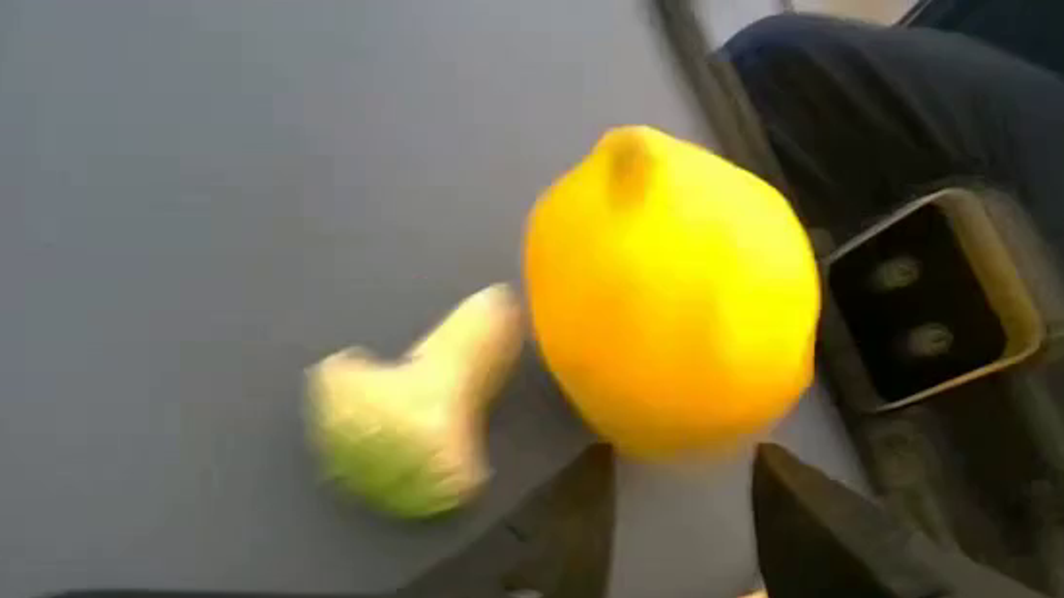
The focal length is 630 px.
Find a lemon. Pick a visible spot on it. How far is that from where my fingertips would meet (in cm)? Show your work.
Where the fingertips would meet: at (676, 464), depth: about 11.0 cm
Lemon: at (668, 291), depth: about 8.6 cm
Forward = object depth - fingertip depth = 8.6 - 11.0 = -2.4 cm
Right of the fingertips: about -0.3 cm
Down from the fingertips: about -2.8 cm
Distance = sqrt(forward^2 + right^2 + down^2) = sqrt((-2.4)^2 + (-0.3)^2 + (-2.8)^2) = 3.7 cm
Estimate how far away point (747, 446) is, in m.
0.150
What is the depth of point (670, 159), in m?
0.088
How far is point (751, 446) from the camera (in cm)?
15.0
